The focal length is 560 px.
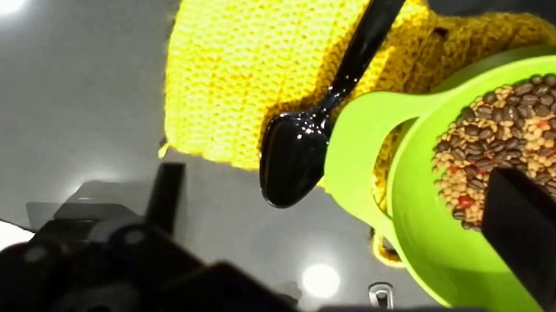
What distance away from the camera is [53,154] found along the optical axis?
488 mm

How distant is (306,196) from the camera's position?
473 millimetres

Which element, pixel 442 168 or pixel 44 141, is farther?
pixel 44 141

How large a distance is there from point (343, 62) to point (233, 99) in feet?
0.28

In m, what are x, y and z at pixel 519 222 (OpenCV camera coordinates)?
(0.061, 0.017, 0.149)

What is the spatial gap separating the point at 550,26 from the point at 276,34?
0.18 m

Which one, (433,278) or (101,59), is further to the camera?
(101,59)

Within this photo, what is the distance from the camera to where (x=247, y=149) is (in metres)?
0.43

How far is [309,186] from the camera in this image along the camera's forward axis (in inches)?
17.39

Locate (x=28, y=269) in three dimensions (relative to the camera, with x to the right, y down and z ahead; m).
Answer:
(-0.045, 0.021, 0.099)

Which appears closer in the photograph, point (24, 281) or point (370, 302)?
point (24, 281)

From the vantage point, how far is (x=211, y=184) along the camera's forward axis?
0.48 meters

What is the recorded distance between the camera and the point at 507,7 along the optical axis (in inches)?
15.49

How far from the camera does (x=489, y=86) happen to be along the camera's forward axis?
0.38 metres

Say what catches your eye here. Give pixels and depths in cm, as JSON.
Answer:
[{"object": "black spoon", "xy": [366, 41], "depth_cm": 38.7}]

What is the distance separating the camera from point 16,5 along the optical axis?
43.5 cm

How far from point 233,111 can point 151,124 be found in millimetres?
84

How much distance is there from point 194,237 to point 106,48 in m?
0.18
